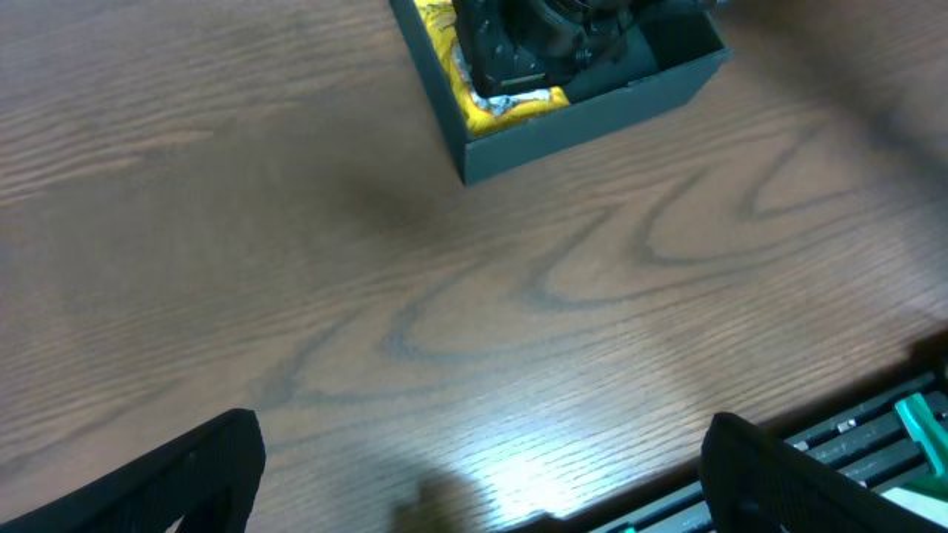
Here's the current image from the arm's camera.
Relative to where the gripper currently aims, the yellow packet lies 1.0 cm right and 2.3 cm up.
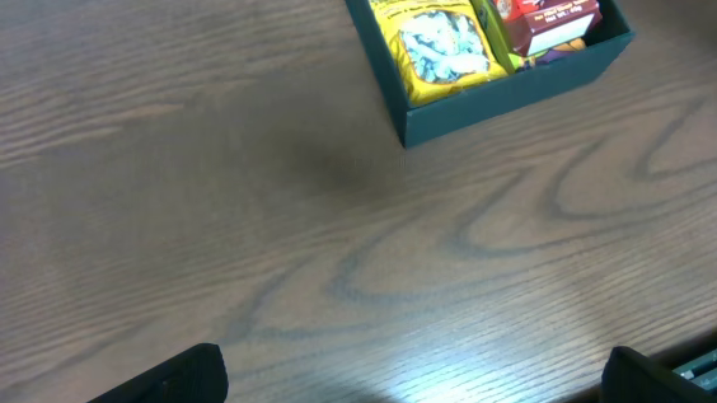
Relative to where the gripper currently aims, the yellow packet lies 1.6 cm right and 7.3 cm up.
